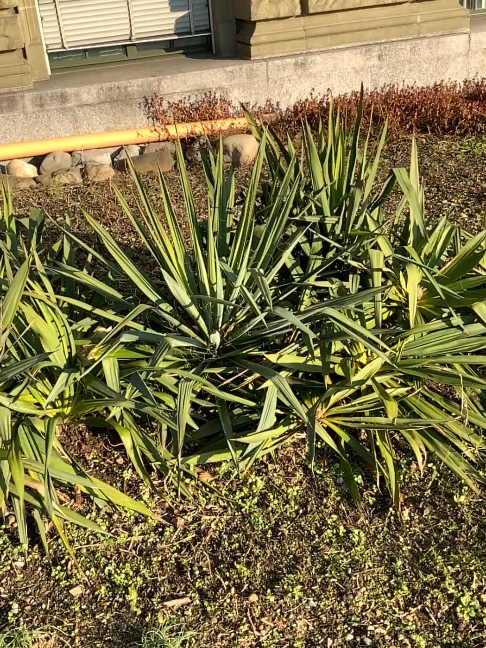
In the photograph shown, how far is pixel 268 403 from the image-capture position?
6.93 feet

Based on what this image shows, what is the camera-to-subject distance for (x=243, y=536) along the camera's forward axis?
197cm

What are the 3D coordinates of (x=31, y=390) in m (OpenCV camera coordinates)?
(-0.58, 0.18, 2.00)

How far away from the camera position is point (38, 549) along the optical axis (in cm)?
189

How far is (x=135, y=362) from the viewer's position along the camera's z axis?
2.16 metres

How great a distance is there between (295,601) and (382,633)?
21 centimetres

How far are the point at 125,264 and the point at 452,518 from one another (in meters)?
1.13

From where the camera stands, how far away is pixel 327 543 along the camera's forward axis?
195 centimetres

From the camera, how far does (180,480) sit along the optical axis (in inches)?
83.8

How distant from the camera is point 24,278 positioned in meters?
2.04

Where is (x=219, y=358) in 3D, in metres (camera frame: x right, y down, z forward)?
(-0.08, 0.11, 2.35)

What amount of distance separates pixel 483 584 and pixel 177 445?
900mm

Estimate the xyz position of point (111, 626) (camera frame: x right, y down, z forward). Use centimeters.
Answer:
(-30, 70, 170)

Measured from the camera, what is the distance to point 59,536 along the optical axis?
75.8 inches

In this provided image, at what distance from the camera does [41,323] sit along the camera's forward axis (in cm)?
202
